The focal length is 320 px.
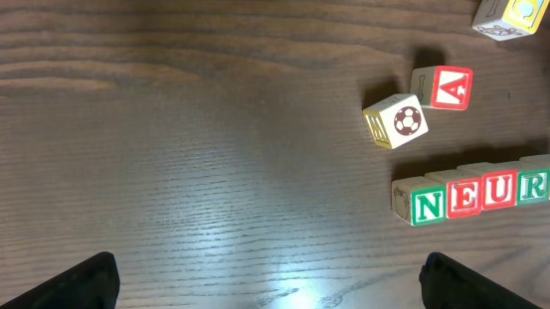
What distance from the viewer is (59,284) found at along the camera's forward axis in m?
0.07

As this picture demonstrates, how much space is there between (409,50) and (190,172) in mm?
197

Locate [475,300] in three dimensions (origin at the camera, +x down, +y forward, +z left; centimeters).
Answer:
(3.1, 6.9, -4.3)

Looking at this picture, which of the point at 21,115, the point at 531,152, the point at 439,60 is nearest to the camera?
the point at 21,115

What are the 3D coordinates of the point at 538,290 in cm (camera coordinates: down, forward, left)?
(13.2, 31.6, -25.6)

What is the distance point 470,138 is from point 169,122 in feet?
0.82

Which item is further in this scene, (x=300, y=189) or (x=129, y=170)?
(x=300, y=189)

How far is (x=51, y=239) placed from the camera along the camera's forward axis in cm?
24.0

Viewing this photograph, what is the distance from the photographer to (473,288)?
72 mm

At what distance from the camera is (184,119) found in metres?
0.24

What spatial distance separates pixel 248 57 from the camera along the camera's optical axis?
0.24m

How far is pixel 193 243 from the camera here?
0.26 meters

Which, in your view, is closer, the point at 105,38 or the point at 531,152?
the point at 105,38

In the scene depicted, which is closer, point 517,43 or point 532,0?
point 532,0

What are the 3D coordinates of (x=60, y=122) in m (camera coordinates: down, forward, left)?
(-0.023, 0.228, 0.155)

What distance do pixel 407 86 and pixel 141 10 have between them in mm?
209

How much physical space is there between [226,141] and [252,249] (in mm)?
92

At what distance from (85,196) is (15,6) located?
13.8cm

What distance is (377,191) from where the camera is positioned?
273mm

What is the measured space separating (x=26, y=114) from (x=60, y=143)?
3.0 cm

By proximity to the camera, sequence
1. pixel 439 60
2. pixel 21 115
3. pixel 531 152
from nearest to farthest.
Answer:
pixel 21 115
pixel 439 60
pixel 531 152

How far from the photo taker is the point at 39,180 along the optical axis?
232 mm

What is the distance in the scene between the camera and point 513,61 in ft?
0.89
